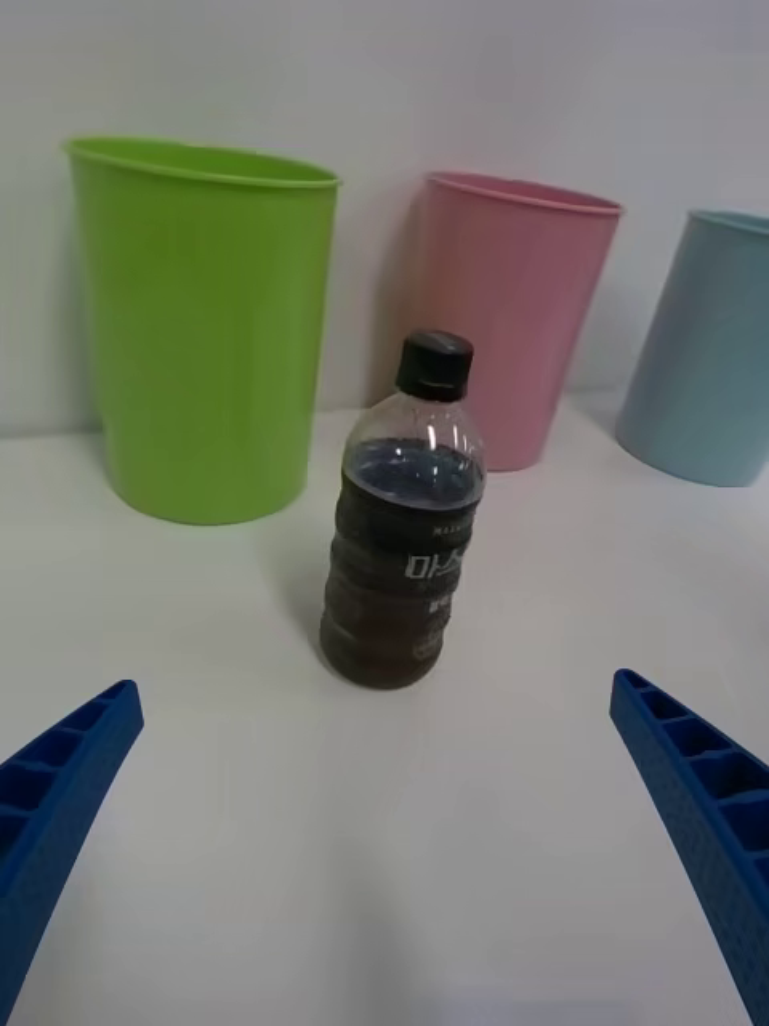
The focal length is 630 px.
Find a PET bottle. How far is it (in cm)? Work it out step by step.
Position in the image: (402, 541)
Edges: (339, 501), (472, 519)
Span in pixels = sqrt((472 - 339)^2 + (519 - 501)^2) = 134 px
Real span: about 6.3 cm
Distance = focal length * real span / span in pixels = 630 * 6.3 / 134 = 29.6 cm
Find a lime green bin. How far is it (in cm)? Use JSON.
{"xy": [202, 326], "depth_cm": 36.6}
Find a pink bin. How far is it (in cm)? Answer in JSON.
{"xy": [502, 315], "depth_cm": 48.7}
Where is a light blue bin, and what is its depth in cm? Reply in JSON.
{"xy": [707, 348], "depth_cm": 55.6}
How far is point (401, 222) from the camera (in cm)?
56.0
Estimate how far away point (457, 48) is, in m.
0.500
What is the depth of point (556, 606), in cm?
41.8
